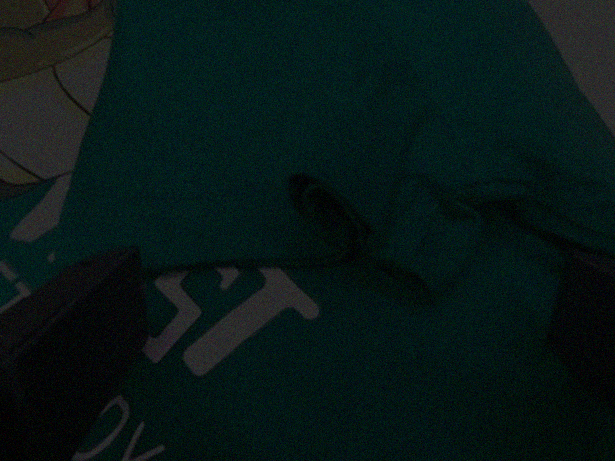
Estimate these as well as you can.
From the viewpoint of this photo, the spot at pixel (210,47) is 4.9 inches away.
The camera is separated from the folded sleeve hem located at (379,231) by 3.5 inches.
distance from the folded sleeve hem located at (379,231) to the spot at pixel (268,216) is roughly 1.0 inches
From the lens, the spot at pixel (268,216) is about 3.7 inches away.
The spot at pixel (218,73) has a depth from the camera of 4.7 inches.
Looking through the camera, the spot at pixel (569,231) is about 3.6 inches away.
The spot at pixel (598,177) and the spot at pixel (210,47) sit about 4.2 inches from each other.
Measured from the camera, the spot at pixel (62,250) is 3.6 inches away.
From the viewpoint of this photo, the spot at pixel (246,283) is 3.5 inches away.
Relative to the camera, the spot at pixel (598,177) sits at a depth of 3.7 inches.
